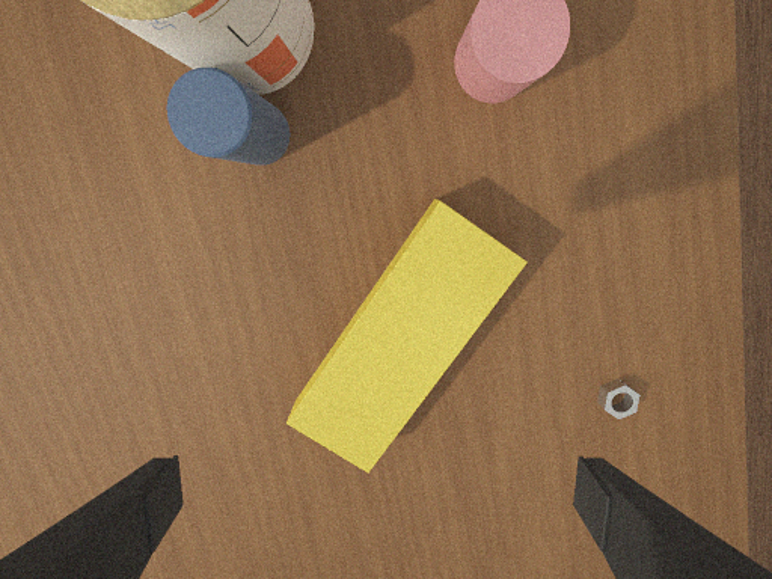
Figure out the distance from the fingertips to the nut @ [624, 404]. 22.2 cm.
How big is the gap between the gripper tips and the cylinder @ [510, 45]? 18.0 cm.
can u tell if the block @ [404, 335] is left or right of gripper Right.
The cylinder @ [225, 118], left or right of the fingertips, and how much? 6.0 cm left.
If you want to line up with point [254, 361], is it a left or a right move? Left.
Lateral shift needed to align the end effector with point [567, 171]? 10.4 cm right.
Work out how far the cylinder @ [225, 118] is from the camera's viewpoint. 18.1 cm.
